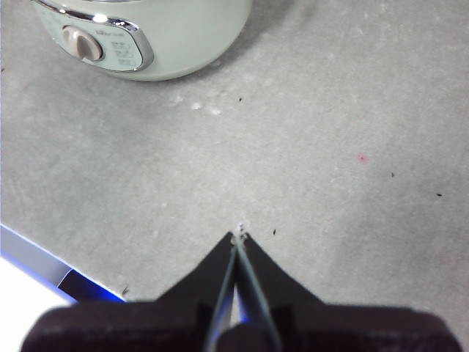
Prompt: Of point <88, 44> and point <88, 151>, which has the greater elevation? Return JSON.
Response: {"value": "point <88, 44>"}

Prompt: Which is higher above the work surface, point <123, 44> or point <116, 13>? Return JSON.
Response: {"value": "point <116, 13>"}

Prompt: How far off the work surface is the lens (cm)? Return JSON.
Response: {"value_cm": 35.1}

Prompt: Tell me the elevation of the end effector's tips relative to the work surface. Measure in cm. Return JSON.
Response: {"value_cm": 21.6}

